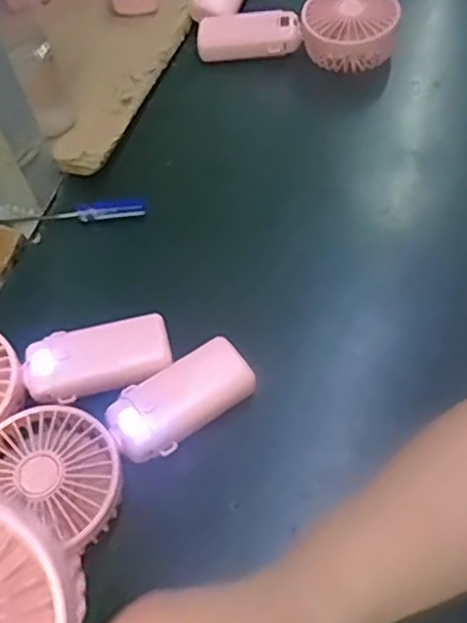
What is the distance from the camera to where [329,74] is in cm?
58.2

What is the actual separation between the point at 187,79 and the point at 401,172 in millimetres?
210

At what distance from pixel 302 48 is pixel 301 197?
0.161 metres

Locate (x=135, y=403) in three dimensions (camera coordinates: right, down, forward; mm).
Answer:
(-61, 57, 410)

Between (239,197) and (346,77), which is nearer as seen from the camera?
(239,197)

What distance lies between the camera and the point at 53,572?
9.48 inches

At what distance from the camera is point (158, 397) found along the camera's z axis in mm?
412

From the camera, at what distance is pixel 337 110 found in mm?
563

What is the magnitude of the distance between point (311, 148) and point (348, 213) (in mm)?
68

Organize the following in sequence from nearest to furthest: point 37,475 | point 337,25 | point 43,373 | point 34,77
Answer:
point 37,475 < point 43,373 < point 34,77 < point 337,25

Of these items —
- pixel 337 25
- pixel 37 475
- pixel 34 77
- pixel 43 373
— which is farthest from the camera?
pixel 337 25

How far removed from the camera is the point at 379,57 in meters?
0.572

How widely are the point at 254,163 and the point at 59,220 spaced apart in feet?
0.541

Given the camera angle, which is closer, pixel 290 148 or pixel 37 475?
pixel 37 475

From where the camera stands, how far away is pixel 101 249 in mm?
517

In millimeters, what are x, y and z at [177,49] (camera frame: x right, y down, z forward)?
(-53, -247, 608)

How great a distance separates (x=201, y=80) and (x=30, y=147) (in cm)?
17.6

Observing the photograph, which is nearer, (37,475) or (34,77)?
(37,475)

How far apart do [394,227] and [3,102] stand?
0.988 feet

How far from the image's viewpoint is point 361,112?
0.558 m

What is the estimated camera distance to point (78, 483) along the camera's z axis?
0.382m

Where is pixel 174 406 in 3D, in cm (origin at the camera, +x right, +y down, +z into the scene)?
(-3.7, 5.9, 41.1)

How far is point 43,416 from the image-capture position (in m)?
0.404
